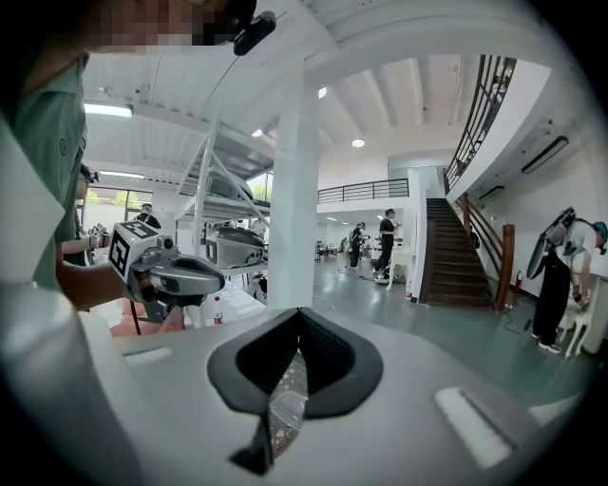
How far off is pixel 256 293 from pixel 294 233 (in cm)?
103.6

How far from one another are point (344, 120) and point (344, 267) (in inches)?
199.36

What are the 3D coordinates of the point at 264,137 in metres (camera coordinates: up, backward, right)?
(3.459, -4.344, -1.287)

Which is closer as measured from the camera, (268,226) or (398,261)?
(268,226)

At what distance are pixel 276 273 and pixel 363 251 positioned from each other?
16.065ft

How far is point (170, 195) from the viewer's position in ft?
11.423

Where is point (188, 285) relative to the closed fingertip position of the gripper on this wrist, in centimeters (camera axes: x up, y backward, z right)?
(-1.3, -5.3, -14.5)

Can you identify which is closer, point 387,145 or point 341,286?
point 341,286

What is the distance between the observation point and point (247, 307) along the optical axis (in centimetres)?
108.1

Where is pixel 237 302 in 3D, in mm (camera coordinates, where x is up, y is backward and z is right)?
(-580, -1138, -559)

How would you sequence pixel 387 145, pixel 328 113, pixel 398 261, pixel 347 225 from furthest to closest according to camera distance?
pixel 347 225
pixel 387 145
pixel 328 113
pixel 398 261

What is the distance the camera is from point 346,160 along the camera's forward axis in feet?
19.312

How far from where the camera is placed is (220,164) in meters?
0.688

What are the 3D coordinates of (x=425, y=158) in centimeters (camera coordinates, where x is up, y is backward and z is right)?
(321.3, -436.5, 505.2)

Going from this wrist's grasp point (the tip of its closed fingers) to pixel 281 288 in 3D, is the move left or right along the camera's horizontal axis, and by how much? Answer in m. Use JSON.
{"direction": "left", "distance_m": 0.116}

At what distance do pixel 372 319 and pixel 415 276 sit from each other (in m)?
1.030

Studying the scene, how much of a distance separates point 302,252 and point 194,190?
1744 millimetres

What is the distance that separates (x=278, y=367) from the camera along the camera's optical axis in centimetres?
7.6

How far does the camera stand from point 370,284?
270.0 cm

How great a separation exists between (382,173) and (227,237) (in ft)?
20.442

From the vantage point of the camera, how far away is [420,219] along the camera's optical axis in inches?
71.24

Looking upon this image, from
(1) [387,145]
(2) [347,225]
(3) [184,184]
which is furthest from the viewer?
(2) [347,225]

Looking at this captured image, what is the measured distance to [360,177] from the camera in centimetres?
562.3

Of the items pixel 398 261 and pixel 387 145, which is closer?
pixel 398 261

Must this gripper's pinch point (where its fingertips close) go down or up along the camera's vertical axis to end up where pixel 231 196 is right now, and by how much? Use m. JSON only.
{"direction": "up", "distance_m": 0.317}

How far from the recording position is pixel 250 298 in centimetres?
123.7

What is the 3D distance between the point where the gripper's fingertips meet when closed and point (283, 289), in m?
0.788
